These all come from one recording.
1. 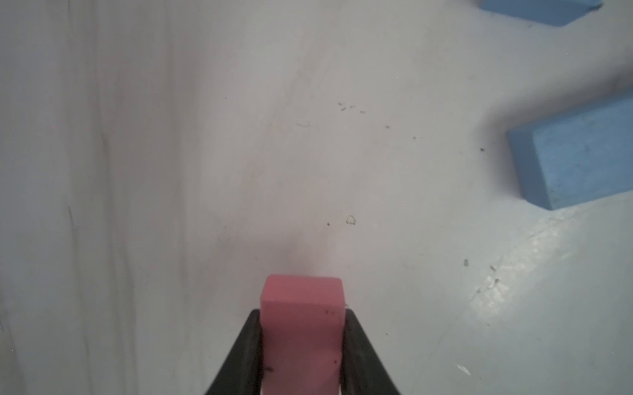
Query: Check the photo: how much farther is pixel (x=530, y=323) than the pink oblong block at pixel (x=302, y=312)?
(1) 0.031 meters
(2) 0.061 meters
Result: (1) 0.031 meters
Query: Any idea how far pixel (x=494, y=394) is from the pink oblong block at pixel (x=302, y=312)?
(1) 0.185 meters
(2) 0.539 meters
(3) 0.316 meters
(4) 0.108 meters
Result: (4) 0.108 meters
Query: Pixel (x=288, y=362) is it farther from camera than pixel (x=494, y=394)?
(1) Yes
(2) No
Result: (2) No
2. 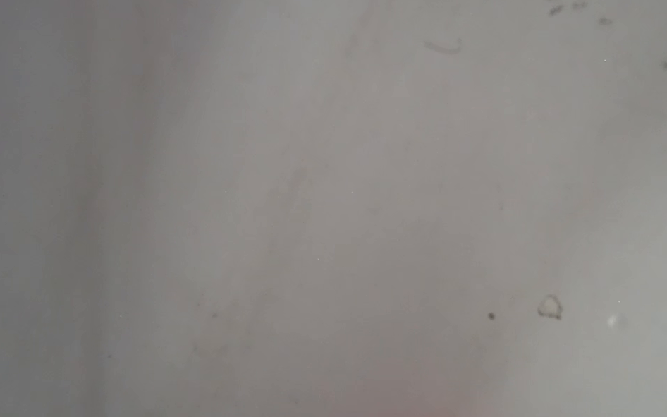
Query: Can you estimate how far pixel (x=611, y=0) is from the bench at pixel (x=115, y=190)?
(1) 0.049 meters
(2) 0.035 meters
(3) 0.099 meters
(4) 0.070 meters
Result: (3) 0.099 meters
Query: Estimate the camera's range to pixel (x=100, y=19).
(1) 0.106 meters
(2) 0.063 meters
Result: (1) 0.106 meters
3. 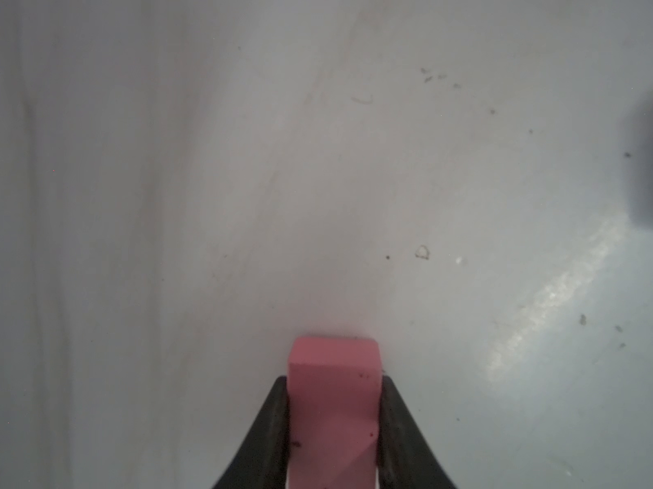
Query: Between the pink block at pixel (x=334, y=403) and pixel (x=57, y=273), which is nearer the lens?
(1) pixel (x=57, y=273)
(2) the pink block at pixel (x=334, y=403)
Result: (2) the pink block at pixel (x=334, y=403)
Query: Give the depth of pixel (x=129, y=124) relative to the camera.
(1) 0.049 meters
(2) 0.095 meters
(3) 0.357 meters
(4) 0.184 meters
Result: (2) 0.095 meters
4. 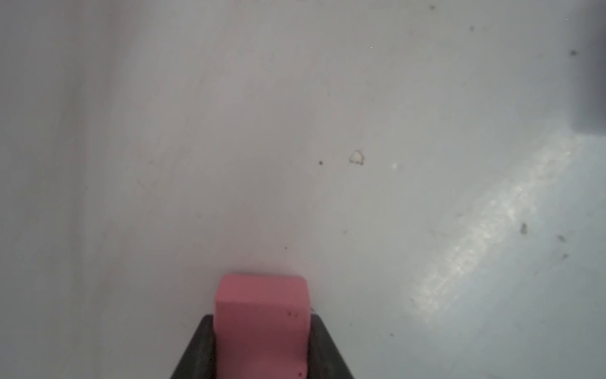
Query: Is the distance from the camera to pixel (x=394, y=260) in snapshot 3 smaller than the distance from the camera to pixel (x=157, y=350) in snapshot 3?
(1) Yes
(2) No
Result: (1) Yes
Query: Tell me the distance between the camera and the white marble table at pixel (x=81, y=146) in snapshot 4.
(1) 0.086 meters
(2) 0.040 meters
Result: (1) 0.086 meters
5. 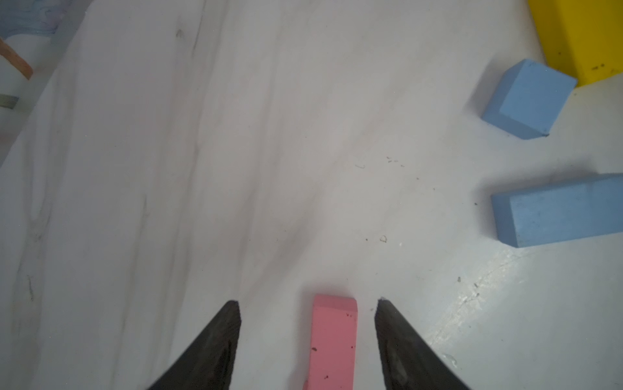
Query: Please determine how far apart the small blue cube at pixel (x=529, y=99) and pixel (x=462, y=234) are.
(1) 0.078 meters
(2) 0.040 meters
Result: (1) 0.078 meters
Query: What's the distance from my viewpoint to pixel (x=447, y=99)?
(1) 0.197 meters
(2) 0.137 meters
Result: (2) 0.137 meters
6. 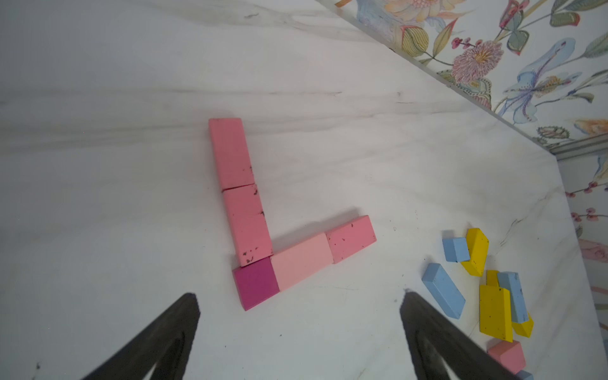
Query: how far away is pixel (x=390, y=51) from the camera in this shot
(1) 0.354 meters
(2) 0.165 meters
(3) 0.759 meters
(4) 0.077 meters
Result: (1) 0.354 meters
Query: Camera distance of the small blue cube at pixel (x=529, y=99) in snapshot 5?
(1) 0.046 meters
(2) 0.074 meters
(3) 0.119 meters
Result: (3) 0.119 meters
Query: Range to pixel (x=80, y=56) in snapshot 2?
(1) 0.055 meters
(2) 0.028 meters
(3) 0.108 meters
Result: (3) 0.108 meters
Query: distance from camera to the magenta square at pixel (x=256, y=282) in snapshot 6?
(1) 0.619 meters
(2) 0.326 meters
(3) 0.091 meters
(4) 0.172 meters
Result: (4) 0.172 meters
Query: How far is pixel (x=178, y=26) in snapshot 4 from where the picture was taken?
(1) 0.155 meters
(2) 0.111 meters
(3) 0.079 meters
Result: (3) 0.079 meters
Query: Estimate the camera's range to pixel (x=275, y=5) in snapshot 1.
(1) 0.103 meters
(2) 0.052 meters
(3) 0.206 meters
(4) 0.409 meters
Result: (1) 0.103 meters
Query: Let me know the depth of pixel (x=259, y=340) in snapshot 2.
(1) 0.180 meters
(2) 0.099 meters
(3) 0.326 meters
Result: (2) 0.099 meters
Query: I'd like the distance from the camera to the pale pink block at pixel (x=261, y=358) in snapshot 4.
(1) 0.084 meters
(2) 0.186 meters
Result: (1) 0.084 meters
